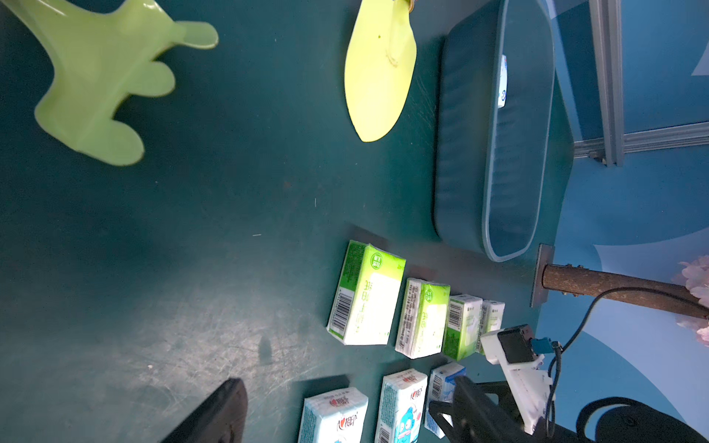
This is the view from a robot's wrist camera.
* **the box near x=372, y=270 to the yellow-green trowel near x=380, y=60 straight line:** 16 cm.
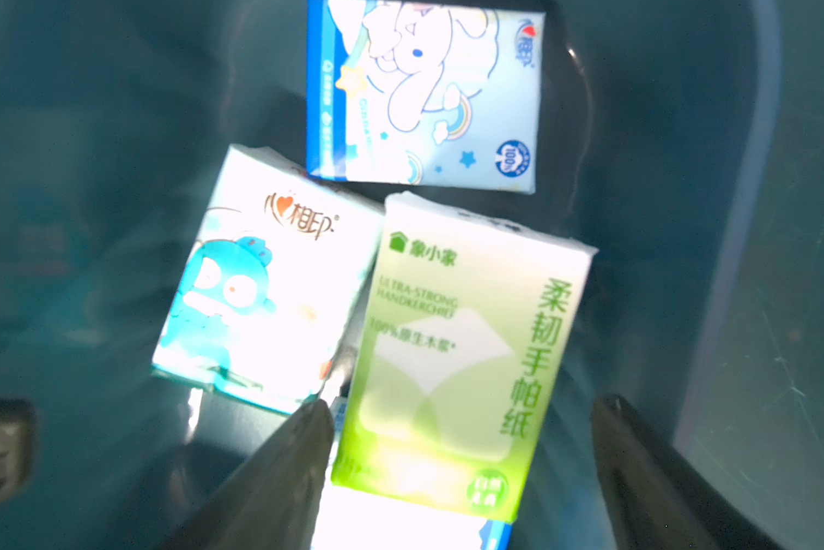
* **the green pack near x=477, y=285 to the blue pack near x=423, y=89 straight line:** 6 cm.
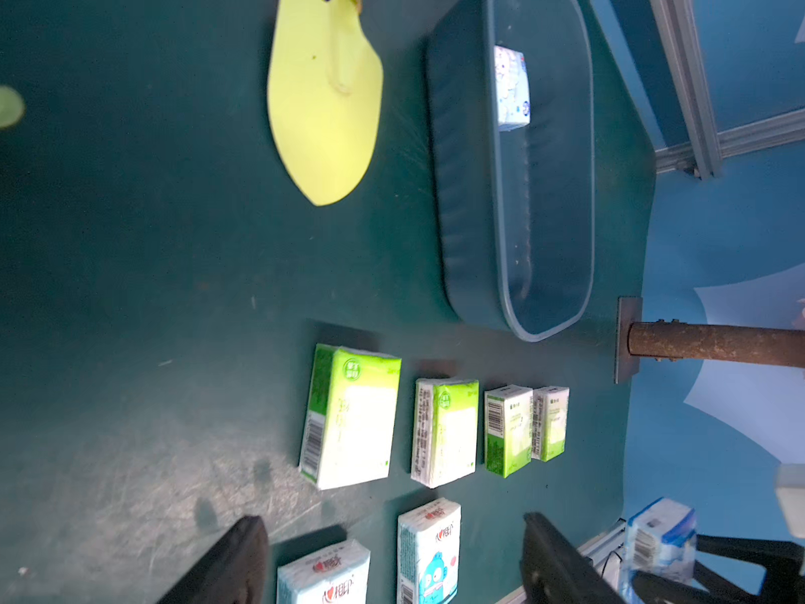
* **the yellow-green trowel near x=326, y=66 to the box near x=349, y=422 straight line:** 19 cm.
